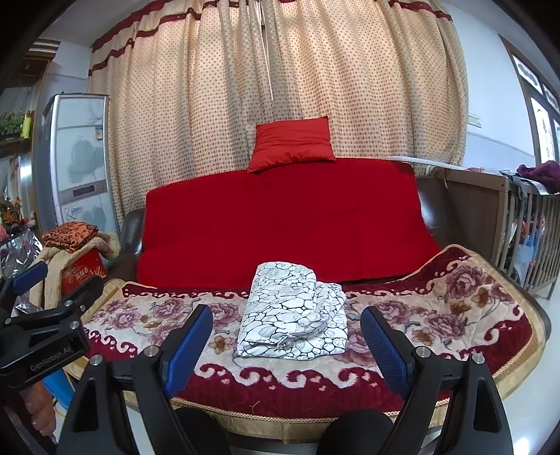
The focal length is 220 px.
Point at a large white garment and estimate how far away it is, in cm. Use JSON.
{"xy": [294, 316], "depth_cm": 41.4}
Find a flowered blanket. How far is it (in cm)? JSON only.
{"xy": [457, 307], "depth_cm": 46.2}
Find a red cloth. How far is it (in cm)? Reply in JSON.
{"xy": [347, 218], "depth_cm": 82.4}
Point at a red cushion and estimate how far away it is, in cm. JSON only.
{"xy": [286, 141], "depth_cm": 97.8}
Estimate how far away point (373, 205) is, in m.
0.822
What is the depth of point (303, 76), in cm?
99.0
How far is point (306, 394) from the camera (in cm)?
35.4
